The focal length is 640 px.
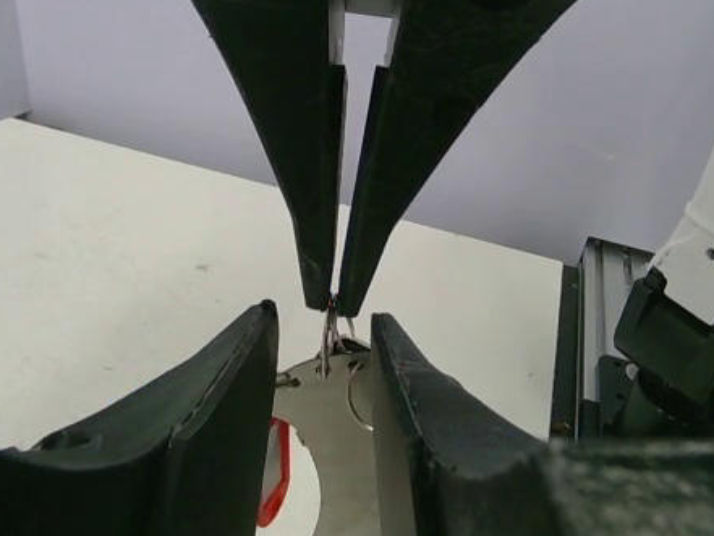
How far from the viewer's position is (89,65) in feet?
2.587

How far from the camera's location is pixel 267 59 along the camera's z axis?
0.342 feet

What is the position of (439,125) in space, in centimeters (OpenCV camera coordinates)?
(1.5, -2.7, 11.8)

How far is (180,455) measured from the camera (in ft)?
0.223

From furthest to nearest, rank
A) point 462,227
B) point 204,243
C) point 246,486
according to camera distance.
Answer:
point 462,227
point 204,243
point 246,486

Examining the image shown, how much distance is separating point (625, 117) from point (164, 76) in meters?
0.525

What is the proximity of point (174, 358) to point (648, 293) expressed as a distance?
0.329m

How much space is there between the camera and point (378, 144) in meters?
0.123

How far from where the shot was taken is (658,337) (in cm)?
37.9

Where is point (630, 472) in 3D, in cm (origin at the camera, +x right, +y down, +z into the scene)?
(1.4, 1.0, 3.3)

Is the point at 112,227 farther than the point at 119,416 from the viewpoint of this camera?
Yes

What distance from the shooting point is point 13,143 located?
2.417ft

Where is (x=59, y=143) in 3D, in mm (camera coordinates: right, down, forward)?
(-360, -151, 754)

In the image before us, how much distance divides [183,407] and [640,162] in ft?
2.147

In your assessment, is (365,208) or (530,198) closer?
(365,208)

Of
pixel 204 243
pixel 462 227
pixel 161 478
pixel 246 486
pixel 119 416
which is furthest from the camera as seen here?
pixel 462 227

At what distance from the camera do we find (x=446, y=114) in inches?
4.56

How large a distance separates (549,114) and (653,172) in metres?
0.121

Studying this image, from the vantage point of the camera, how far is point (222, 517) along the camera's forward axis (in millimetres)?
90

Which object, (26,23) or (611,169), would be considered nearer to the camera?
(611,169)

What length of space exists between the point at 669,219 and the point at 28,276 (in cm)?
62.4

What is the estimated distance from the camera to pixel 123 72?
777 mm

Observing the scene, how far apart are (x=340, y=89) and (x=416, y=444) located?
0.236ft
